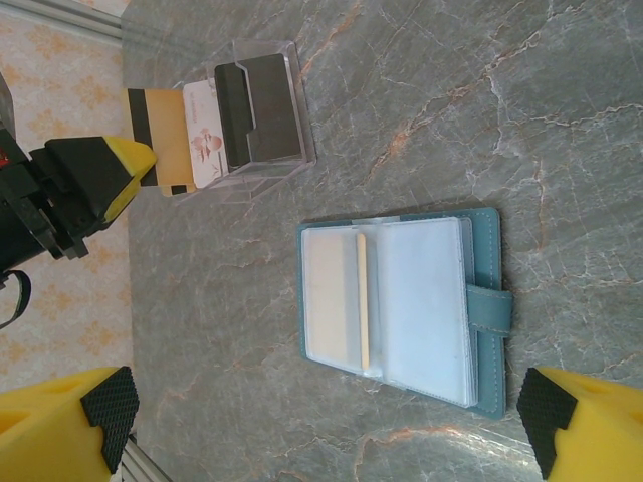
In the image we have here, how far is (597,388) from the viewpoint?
0.254 ft

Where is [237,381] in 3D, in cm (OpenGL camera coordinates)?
(-8.7, -14.2, -38.7)

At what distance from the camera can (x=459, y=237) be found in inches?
7.81

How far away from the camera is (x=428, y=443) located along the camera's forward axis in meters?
0.227

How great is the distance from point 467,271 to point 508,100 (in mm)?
86

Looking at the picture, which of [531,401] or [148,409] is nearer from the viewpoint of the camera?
[531,401]

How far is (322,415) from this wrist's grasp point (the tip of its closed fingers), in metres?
0.225

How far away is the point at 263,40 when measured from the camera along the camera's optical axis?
1.080 feet

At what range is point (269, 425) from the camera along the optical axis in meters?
0.346

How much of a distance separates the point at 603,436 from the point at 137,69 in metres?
0.687

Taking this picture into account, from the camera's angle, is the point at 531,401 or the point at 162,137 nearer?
the point at 531,401

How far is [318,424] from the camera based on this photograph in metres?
0.298

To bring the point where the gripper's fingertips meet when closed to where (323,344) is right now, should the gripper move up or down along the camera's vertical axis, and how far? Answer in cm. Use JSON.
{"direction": "down", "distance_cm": 4.0}

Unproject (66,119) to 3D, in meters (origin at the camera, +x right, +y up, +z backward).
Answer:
(-0.434, 0.198, -0.652)

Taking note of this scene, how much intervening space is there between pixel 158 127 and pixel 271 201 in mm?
108

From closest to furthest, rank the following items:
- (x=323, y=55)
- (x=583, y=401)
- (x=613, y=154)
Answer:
(x=583, y=401) < (x=613, y=154) < (x=323, y=55)

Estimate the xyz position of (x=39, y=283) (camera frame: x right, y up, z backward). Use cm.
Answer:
(-45.3, -7.3, -61.7)

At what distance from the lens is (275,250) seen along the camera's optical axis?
33.4 cm

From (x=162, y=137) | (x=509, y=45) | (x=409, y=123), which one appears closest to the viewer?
(x=509, y=45)

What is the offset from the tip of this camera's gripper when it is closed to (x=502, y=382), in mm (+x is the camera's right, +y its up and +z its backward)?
(85, -35, -95)

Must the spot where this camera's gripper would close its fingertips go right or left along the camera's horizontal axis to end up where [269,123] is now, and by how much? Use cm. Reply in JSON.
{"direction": "left", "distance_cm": 4.0}

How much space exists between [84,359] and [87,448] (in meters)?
0.698

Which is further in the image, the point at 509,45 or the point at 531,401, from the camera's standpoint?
the point at 509,45

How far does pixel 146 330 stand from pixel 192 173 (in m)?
0.359

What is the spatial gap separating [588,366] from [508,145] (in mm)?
106

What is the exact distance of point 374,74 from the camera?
0.251 metres

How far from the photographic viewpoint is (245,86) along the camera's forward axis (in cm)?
29.6
